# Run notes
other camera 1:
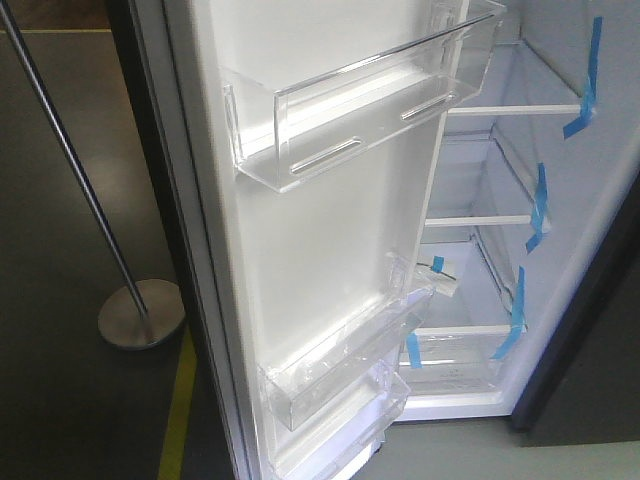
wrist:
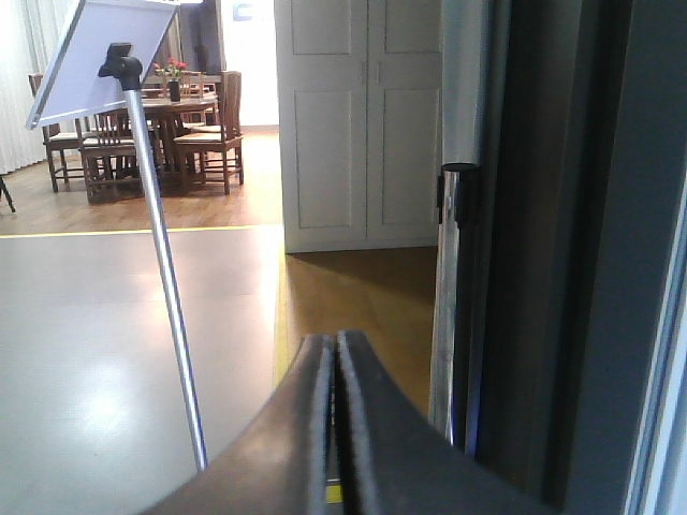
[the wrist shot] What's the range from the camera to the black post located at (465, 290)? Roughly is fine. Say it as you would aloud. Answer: nine hundred seventy-one millimetres
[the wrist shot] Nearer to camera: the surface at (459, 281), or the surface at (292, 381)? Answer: the surface at (292, 381)
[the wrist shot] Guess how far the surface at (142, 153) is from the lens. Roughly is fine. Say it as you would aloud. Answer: eight hundred forty-three millimetres
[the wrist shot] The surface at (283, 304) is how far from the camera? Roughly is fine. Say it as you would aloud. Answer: two thousand four hundred millimetres
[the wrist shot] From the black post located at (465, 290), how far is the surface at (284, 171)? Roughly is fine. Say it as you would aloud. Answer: two thousand forty-nine millimetres
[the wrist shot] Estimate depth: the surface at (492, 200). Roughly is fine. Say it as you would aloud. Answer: nine hundred six millimetres
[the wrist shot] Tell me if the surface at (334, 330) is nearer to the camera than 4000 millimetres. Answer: yep
